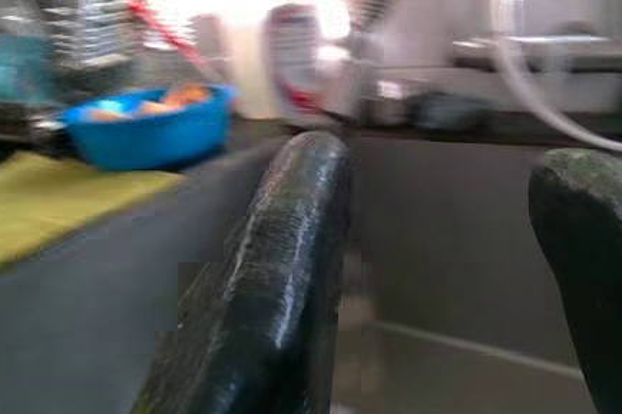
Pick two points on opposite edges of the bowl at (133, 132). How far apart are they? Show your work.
Actual size ~ 14.7 cm
Opposite edges: (73, 142), (230, 116)
Apparent size = sqrt((230 - 73)**2 + (142 - 116)**2) = 159 px
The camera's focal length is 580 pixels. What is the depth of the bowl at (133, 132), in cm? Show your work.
Depth = focal length * actual size / apparent size = 580 * 14.7 / 159 = 53.6 cm
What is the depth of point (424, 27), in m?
0.56
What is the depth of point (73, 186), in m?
0.50
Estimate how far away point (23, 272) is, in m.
0.38
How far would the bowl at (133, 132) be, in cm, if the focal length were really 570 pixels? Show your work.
Depth = focal length * actual size / apparent size = 570 * 14.7 / 159 = 52.7 cm
